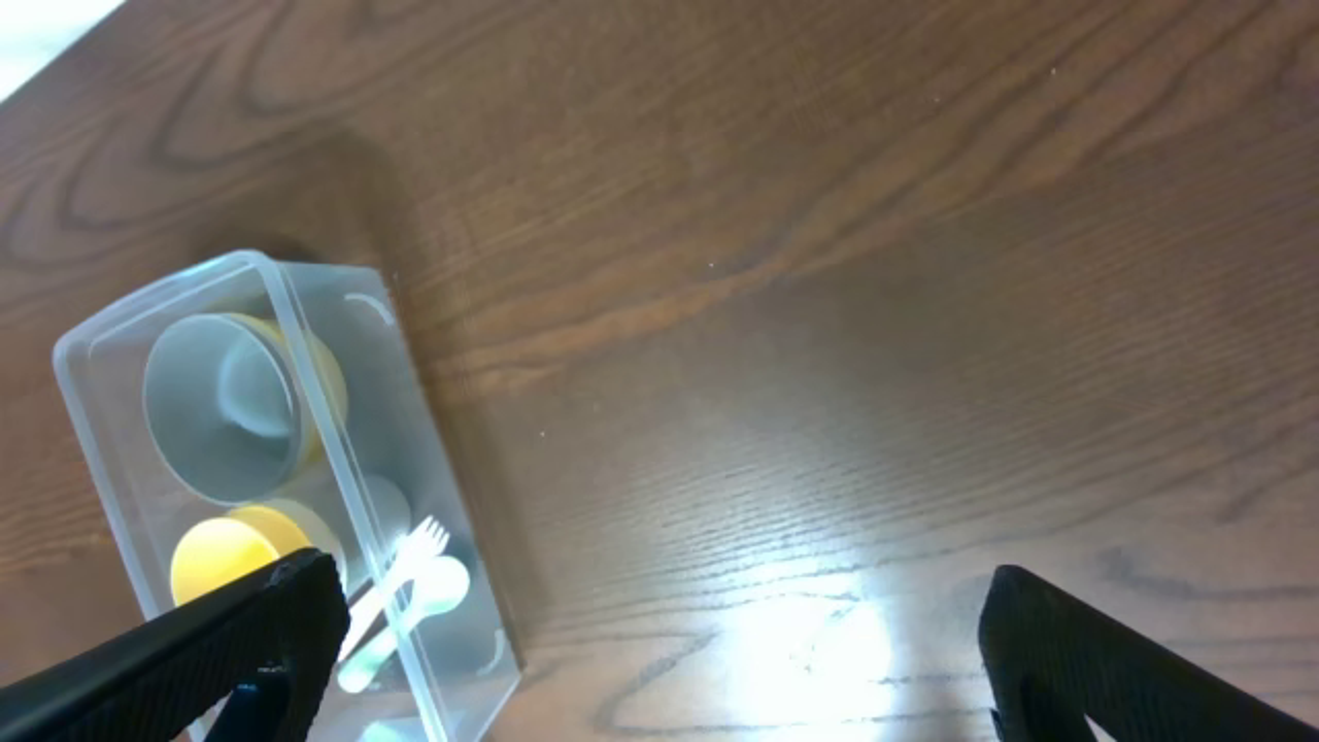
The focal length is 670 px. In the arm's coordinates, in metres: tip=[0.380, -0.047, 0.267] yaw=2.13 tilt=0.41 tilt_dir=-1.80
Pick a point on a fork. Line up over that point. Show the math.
Fork: at (423, 545)
Going straight down, the gripper lands at: (809, 364)
Error right in the image ≈ -0.211 m
Error up in the image ≈ -0.109 m
Image right, in the arm's axes = (cos(yaw), sin(yaw)) = (cos(2.13), sin(2.13)) = (-0.531, 0.848)
Image up, in the arm's axes = (-sin(yaw), cos(yaw)) = (-0.848, -0.531)
Move = error right · image right + error up · image up = -0.211 · (-0.531, 0.848) + (-0.109) · (-0.848, -0.531) = (0.204, -0.121) m
New position = tip + move = (0.380, -0.047) + (0.204, -0.121) = (0.584, -0.168) m
Length of the move = √(0.204² + (-0.121)²) = 0.237 m
Already lined up (within 0.02 m)? 0.237 ≥ 0.02, so no
